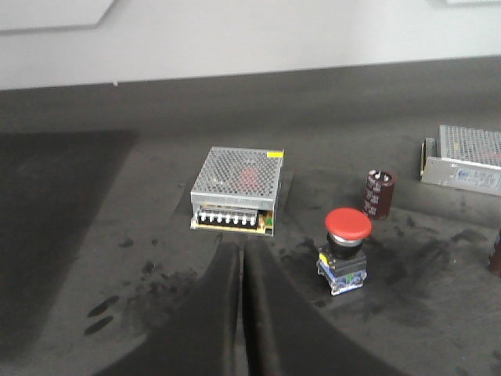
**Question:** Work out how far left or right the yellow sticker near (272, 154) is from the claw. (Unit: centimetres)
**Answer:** right by 4.5

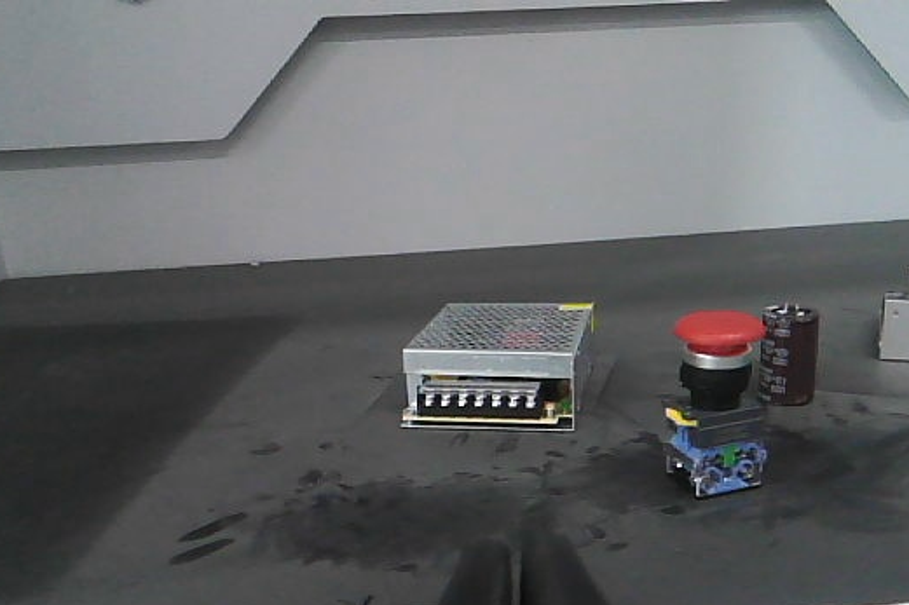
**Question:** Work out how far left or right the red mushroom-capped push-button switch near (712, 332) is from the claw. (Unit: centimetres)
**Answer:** right by 8.7

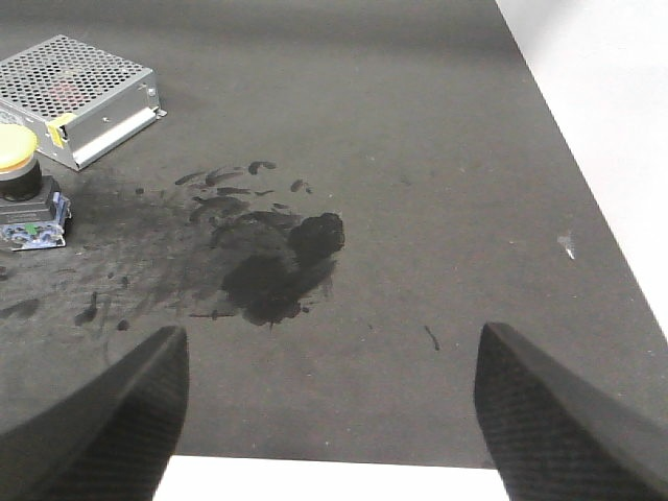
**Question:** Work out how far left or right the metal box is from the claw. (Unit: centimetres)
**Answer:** left by 18.8

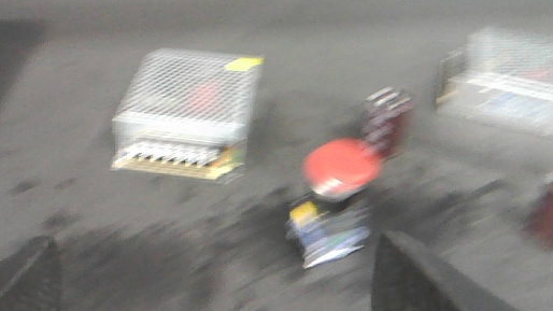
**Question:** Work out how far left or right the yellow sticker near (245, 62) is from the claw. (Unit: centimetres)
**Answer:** right by 2.9

